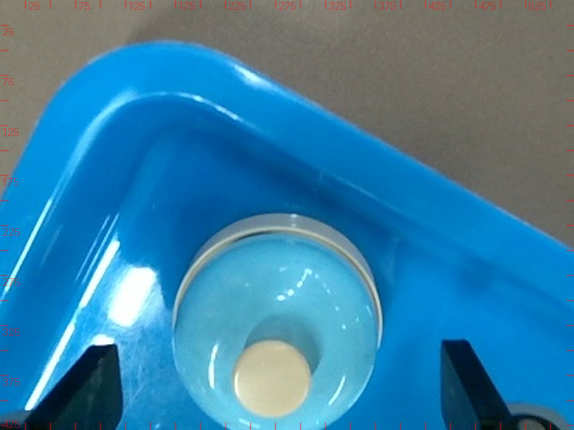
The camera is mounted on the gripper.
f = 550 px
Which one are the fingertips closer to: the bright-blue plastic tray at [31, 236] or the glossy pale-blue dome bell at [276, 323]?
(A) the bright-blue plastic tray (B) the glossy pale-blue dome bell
(B)
